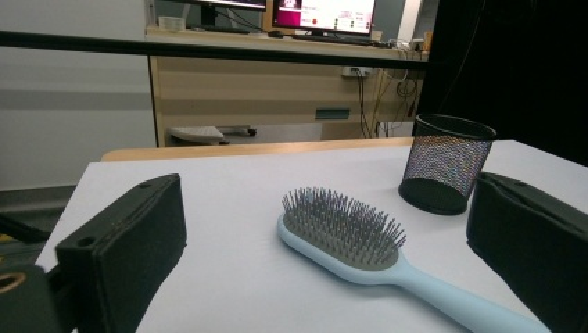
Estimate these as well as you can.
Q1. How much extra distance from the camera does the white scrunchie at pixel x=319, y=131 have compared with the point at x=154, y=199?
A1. White scrunchie not found.

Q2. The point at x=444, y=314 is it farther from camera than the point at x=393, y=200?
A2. No.

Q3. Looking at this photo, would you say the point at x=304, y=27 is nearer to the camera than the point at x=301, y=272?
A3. No.

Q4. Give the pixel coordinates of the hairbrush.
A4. x=361, y=250

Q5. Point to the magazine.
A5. Not in this picture.

